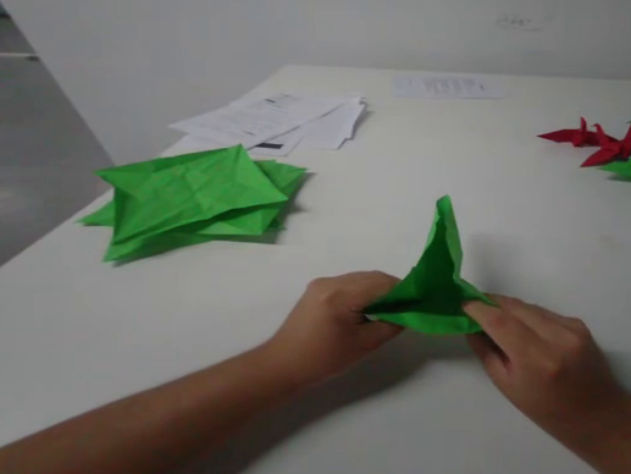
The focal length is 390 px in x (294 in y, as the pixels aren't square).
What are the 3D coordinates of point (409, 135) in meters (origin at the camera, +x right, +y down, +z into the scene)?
(0.164, -0.240, 0.663)

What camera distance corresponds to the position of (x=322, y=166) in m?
0.623

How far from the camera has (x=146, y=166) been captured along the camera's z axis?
60.7cm

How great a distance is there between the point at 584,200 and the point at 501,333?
36.6 centimetres

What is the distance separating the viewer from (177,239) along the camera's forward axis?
1.732 feet

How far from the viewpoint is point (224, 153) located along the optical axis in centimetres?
62.4

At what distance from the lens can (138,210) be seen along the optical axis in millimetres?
552

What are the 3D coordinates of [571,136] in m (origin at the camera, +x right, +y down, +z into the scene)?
(0.448, -0.226, 0.576)

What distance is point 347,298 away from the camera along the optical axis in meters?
0.320

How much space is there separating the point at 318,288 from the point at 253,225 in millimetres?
205

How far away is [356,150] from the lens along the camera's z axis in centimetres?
64.4

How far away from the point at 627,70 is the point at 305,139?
0.975m

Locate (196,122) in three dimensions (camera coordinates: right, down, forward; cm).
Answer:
(-22.8, -29.6, 78.7)

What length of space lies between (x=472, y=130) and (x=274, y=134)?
0.376 m

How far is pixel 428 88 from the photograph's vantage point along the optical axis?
826 mm

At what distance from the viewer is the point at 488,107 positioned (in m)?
0.732
